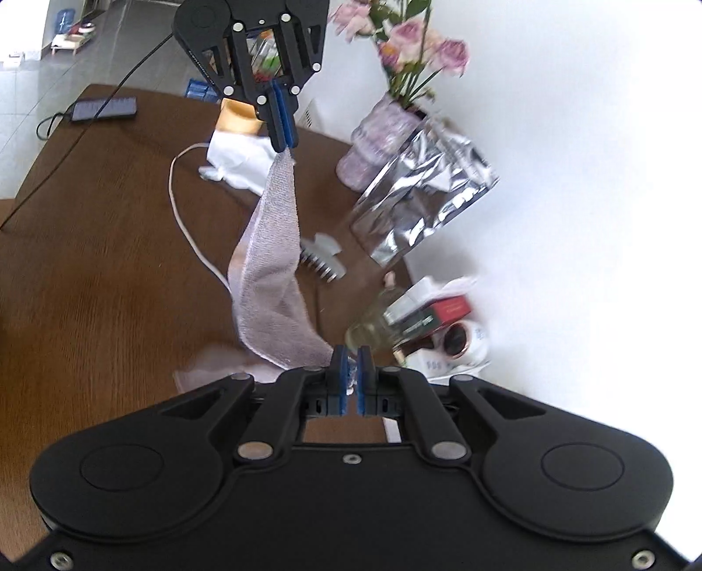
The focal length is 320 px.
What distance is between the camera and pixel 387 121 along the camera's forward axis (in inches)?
24.11

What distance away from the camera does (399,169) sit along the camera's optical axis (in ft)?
1.95

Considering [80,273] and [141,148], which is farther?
[141,148]

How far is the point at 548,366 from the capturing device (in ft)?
1.44

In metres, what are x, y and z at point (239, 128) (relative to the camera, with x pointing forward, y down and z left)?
(0.587, -0.313, 0.222)

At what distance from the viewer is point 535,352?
1.523ft

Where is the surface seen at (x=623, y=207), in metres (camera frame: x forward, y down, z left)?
(0.353, -0.112, -0.410)

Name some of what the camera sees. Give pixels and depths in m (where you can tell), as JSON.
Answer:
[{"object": "towel", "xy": [273, 272]}, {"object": "foil bag", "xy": [421, 197], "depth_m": 0.564}]

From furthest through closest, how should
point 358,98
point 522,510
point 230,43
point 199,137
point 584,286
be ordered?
point 358,98 > point 199,137 > point 584,286 > point 230,43 > point 522,510

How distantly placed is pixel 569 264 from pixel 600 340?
0.431 ft

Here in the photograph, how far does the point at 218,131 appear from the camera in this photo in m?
0.57

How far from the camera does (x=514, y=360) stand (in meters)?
0.49

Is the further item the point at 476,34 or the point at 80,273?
the point at 476,34

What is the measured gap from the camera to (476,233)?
0.58 meters

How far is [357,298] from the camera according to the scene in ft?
1.92

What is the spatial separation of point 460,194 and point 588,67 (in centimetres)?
35.9

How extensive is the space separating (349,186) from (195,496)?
30.16 inches

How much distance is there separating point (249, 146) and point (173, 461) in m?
0.64
